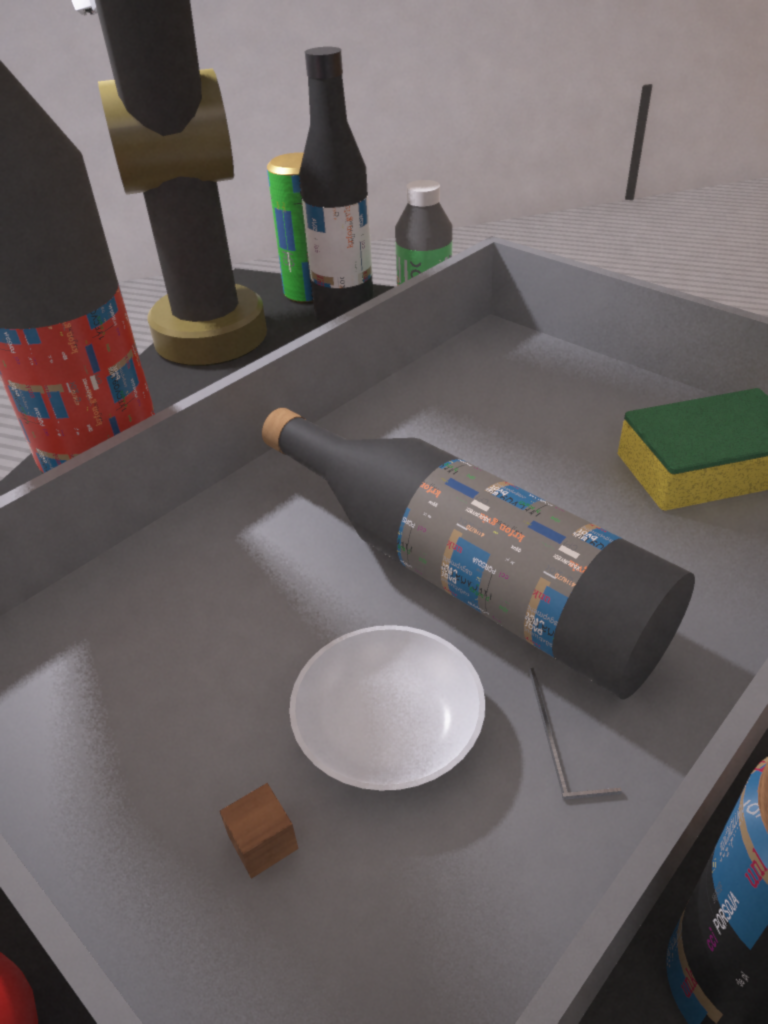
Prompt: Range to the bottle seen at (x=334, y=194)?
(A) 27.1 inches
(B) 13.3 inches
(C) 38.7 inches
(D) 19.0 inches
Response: (A) 27.1 inches

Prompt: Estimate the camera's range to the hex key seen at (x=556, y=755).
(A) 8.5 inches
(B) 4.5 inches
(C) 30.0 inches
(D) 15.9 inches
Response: (D) 15.9 inches

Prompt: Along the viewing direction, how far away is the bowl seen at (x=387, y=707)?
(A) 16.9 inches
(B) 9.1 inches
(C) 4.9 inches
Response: (A) 16.9 inches

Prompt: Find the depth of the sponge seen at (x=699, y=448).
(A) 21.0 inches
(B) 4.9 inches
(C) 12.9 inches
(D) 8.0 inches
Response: (A) 21.0 inches

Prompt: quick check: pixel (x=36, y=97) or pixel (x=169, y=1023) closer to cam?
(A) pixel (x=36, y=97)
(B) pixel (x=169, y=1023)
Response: (B) pixel (x=169, y=1023)

